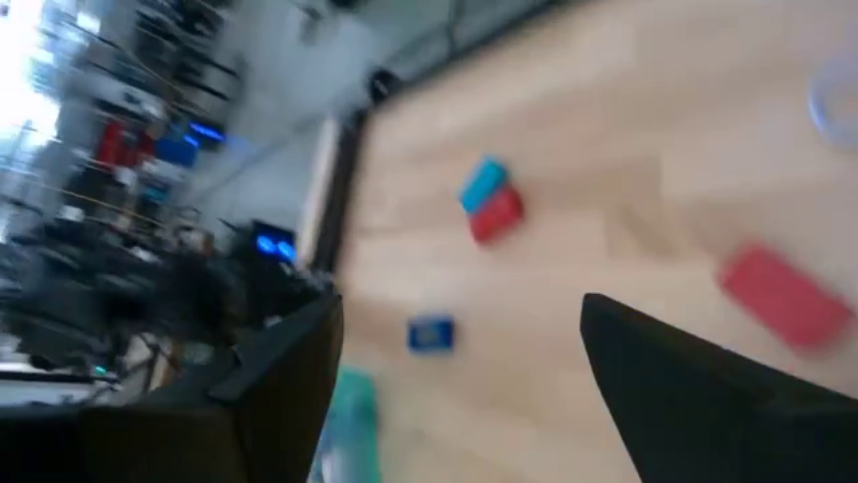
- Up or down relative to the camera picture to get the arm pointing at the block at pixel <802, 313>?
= down
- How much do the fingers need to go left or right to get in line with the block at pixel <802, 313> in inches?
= right by 7.9
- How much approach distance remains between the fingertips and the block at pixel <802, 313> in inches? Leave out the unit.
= 4.7
